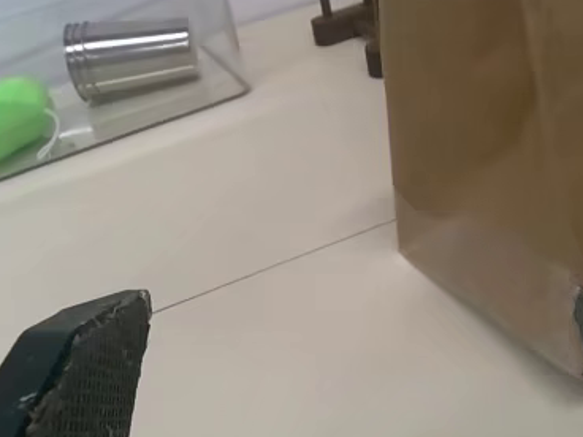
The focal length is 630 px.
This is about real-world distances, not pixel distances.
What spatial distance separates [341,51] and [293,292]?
29.1cm

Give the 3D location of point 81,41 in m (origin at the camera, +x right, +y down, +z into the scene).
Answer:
(-0.148, -0.125, 0.452)

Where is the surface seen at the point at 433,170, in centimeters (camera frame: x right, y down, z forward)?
(4.8, -1.6, 21.0)

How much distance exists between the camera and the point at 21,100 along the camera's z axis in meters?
0.433

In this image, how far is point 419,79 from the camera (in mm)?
196

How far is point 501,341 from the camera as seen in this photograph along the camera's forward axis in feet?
0.688

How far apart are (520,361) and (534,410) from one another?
0.021 meters

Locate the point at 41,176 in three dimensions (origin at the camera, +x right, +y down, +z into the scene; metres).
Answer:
(-0.163, -0.027, 0.415)

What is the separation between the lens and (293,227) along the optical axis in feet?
0.976

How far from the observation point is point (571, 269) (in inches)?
6.57

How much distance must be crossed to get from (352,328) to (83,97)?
334 mm

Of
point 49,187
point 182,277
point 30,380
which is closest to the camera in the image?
point 30,380

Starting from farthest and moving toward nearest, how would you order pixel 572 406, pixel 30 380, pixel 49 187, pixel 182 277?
pixel 49 187 > pixel 182 277 > pixel 572 406 > pixel 30 380

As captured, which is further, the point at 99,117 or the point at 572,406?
the point at 99,117

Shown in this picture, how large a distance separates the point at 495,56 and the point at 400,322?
0.348 feet

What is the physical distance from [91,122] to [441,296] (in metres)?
0.318

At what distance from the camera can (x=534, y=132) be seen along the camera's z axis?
6.26 inches

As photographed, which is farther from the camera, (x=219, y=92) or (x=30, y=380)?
(x=219, y=92)

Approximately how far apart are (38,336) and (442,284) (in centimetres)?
18.4

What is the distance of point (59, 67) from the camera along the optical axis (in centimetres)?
44.9

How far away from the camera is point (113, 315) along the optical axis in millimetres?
87

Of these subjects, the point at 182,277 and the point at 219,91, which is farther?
the point at 219,91

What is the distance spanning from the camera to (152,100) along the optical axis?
0.475m
